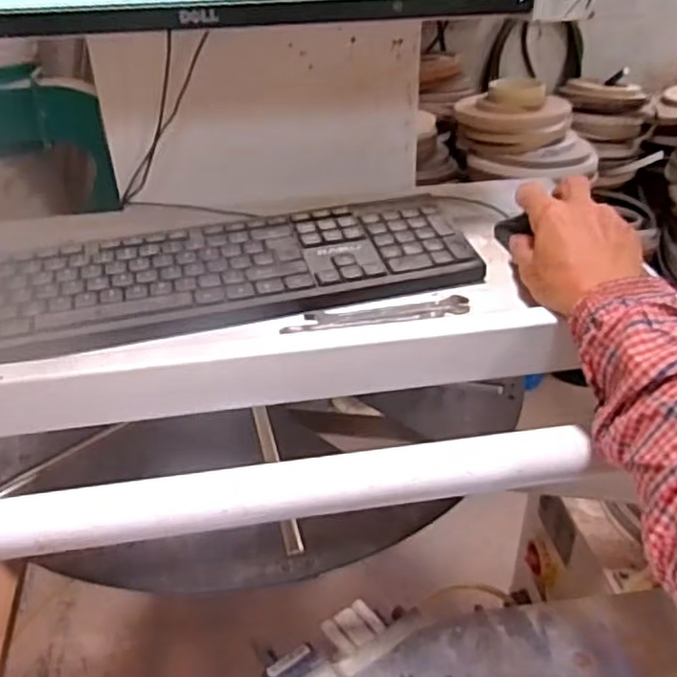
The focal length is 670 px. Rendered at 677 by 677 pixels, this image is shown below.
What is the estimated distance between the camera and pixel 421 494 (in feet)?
1.466

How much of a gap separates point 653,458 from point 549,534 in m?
0.803

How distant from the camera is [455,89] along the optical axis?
2.024 meters

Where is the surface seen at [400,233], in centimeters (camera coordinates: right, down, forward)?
(5.4, -9.0, 57.6)

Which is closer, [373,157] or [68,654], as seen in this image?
[373,157]

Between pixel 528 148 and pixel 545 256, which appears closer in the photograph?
pixel 545 256

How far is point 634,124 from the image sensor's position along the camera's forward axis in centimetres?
198.1

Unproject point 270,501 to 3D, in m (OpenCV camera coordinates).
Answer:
(-0.044, 0.106, 0.436)

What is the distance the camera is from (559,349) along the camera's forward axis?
1.622 feet

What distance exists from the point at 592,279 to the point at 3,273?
1.451 feet

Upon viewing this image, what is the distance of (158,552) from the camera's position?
63.4 centimetres

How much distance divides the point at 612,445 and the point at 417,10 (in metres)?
0.348

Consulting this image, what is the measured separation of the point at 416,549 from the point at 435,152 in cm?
103.2

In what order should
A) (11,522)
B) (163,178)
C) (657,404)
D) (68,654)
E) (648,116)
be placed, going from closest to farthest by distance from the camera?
1. (657,404)
2. (11,522)
3. (163,178)
4. (68,654)
5. (648,116)

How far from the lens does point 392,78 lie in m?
0.628

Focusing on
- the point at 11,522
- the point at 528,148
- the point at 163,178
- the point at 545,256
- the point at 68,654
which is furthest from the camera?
the point at 528,148

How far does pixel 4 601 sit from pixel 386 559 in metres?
1.044

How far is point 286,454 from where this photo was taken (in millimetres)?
742

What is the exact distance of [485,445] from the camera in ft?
1.500

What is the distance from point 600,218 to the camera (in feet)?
1.627

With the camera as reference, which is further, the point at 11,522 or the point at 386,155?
the point at 386,155

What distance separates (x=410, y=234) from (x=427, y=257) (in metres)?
0.032

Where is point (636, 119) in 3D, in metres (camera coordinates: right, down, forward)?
(0.878, -0.645, 1.977)
